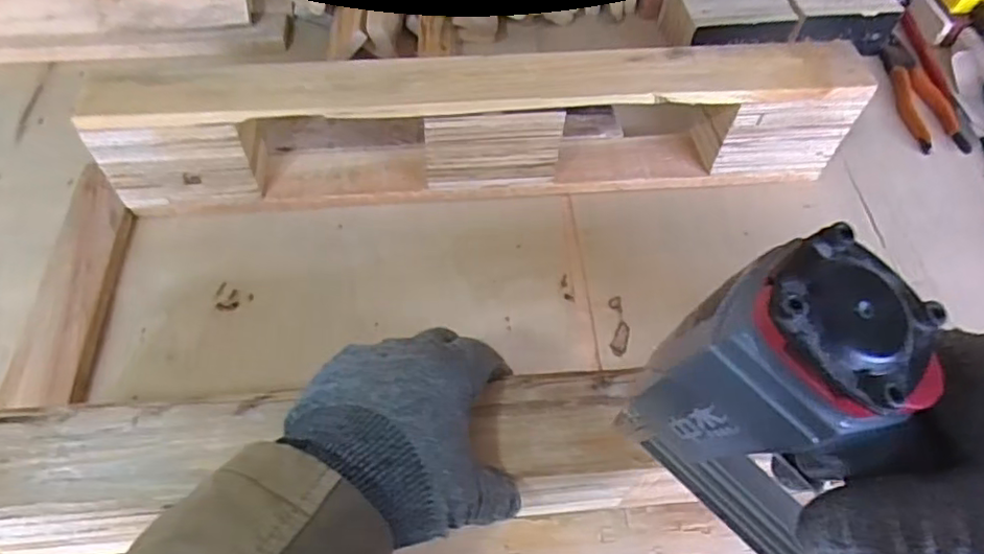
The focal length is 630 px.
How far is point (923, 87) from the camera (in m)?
0.68
